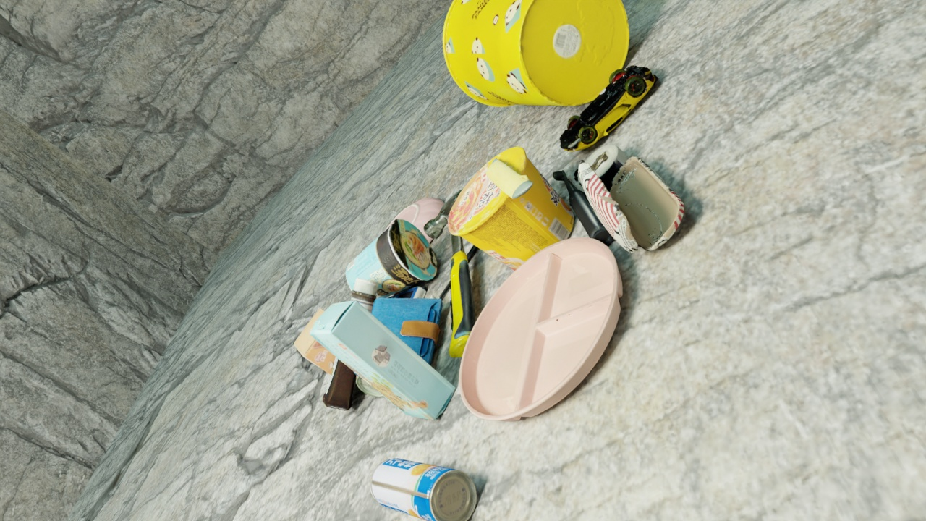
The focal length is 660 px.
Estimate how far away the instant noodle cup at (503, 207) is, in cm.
84.2
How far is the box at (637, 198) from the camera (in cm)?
70.6
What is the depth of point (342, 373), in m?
0.983
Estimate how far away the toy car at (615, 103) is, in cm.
90.7
